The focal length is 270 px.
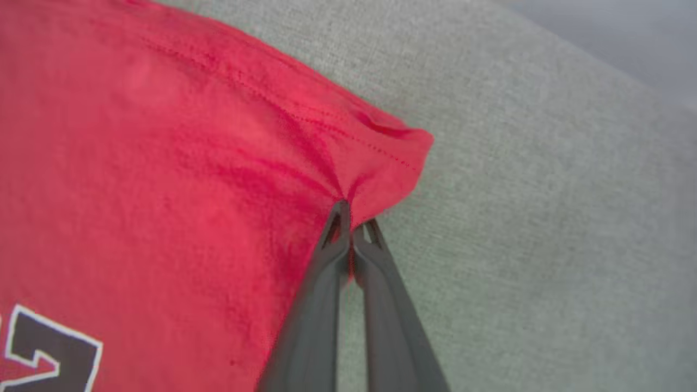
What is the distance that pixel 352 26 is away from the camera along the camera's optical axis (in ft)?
0.36

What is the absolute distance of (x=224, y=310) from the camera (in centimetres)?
10.8

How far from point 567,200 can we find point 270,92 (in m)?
0.14

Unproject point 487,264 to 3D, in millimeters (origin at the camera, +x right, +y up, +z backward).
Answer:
(63, -32, -118)

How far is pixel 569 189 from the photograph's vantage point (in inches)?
4.68

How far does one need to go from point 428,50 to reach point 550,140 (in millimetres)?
69

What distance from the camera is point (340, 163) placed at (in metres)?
0.11

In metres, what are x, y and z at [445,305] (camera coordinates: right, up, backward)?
(0.044, -0.050, -0.117)

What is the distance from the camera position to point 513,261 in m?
0.12

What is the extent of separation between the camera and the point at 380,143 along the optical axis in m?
0.11

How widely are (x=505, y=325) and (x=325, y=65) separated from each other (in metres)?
0.14

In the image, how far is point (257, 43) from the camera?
0.11 m

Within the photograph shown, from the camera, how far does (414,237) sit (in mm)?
116

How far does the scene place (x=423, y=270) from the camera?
11.7cm

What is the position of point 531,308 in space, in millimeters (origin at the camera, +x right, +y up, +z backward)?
(87, -55, -122)

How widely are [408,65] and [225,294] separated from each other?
12.2 cm

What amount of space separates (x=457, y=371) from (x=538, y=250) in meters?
0.07

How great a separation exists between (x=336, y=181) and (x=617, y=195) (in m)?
0.14
